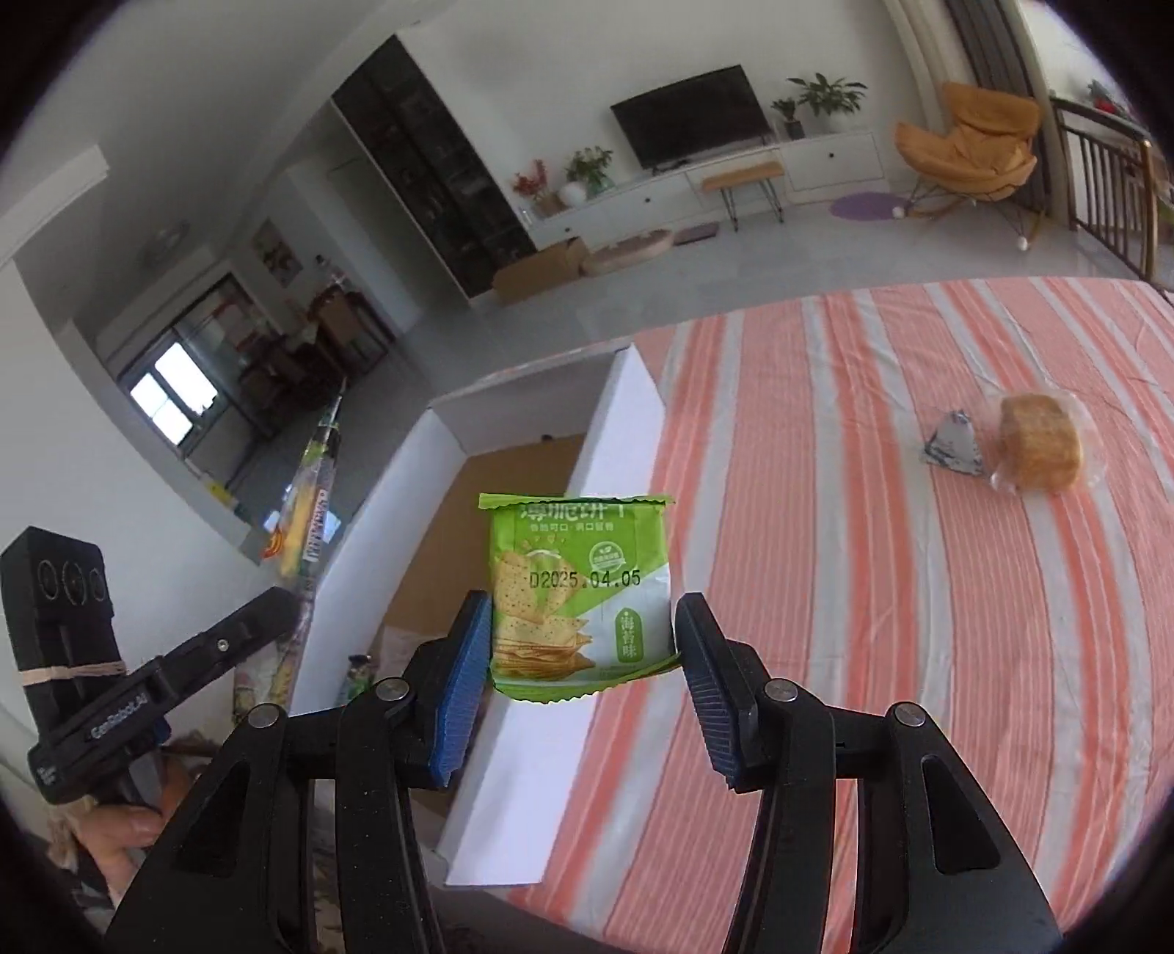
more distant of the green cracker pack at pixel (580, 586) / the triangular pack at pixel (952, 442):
the triangular pack
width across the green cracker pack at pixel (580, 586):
0.047 m
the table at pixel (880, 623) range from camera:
0.249 m
